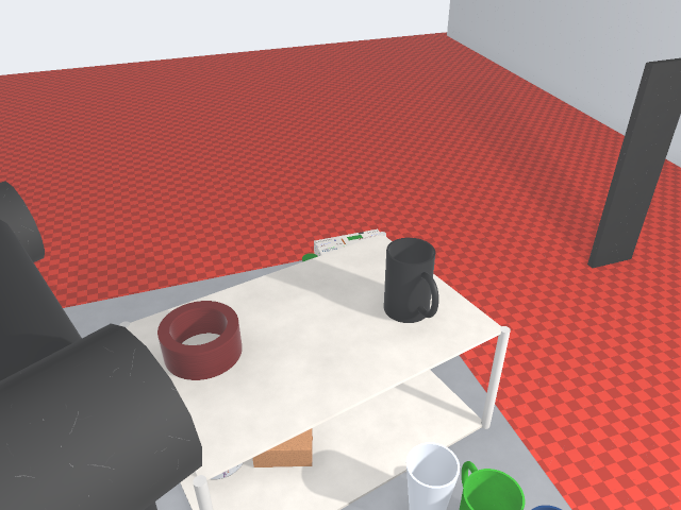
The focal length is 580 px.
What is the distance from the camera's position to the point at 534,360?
1.926m

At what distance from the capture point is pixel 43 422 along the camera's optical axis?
8.80 inches

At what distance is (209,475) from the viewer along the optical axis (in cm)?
64.5

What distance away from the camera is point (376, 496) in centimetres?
85.6

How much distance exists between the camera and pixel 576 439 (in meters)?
1.665

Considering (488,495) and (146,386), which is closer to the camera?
(146,386)

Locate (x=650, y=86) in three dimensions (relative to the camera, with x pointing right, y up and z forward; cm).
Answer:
(103.3, 56.1, 193.2)

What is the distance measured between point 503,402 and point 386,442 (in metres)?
0.964

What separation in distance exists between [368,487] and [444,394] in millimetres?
227

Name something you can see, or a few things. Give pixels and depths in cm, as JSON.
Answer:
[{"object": "mug", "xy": [490, 490], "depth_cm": 80.6}, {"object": "cup", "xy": [431, 472], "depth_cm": 82.9}]

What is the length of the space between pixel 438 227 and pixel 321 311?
5.954 feet

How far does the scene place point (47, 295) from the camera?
14.30 inches

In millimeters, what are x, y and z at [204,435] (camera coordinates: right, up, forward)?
(-161, -215, 691)

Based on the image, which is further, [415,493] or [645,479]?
[645,479]

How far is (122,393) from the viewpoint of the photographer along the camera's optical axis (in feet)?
0.785

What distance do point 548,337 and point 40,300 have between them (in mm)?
1919

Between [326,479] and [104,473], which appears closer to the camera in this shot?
[104,473]

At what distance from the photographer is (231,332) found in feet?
2.523
